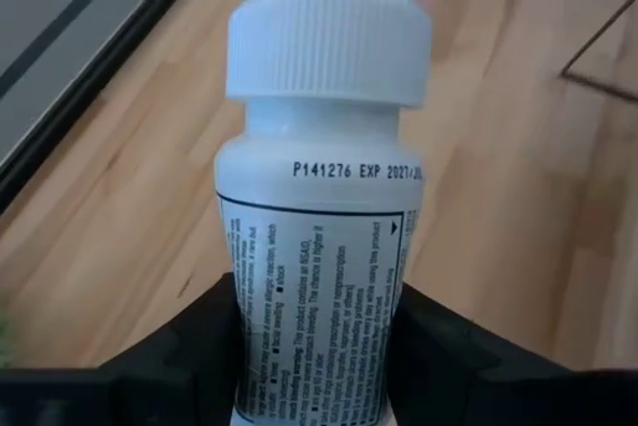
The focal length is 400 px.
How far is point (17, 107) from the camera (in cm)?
146.3
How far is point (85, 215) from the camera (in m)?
0.403
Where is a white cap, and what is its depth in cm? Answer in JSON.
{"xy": [314, 49], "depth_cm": 7.0}
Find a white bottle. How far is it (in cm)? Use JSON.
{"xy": [319, 184], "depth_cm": 7.1}
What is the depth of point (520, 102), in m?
0.462
